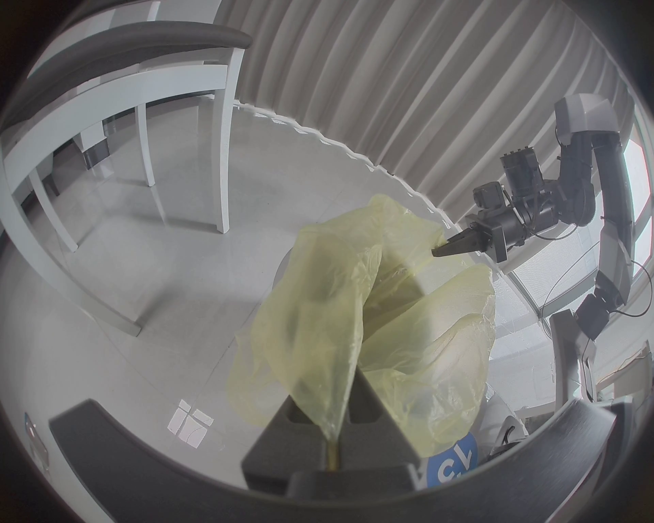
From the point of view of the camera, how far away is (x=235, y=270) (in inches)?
16.27

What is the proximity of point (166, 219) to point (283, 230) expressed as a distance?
1.205ft

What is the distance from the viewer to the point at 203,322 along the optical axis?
320mm

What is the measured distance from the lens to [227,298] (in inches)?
14.53

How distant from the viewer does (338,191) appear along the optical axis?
80.3 cm

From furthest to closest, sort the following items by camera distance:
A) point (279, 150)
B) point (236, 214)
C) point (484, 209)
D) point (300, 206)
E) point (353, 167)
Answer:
point (353, 167) → point (279, 150) → point (300, 206) → point (236, 214) → point (484, 209)

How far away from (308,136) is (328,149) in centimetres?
21.4

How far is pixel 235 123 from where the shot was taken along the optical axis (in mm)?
907

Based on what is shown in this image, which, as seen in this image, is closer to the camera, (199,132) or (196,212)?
(196,212)

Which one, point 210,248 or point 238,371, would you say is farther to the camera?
point 210,248

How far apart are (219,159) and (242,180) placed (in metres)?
0.35

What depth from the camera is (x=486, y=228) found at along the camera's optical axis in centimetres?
18.7

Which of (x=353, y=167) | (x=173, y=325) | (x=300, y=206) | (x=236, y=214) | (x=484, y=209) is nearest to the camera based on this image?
(x=484, y=209)

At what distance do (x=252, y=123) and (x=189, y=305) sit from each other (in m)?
1.26

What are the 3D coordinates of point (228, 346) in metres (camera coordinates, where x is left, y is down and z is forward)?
(0.205, 0.174, 0.316)

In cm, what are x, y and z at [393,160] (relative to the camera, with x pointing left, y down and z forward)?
(-49.3, -75.4, 115.5)

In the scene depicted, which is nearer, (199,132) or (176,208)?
(176,208)

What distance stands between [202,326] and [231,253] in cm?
19.8

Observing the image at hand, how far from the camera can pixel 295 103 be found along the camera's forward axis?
1.07 m

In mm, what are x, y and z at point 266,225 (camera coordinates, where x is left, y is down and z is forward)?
(187, -113, 528)

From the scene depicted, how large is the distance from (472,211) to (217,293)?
1.59m

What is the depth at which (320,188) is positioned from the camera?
2.489ft

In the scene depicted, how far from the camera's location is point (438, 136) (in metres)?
0.93
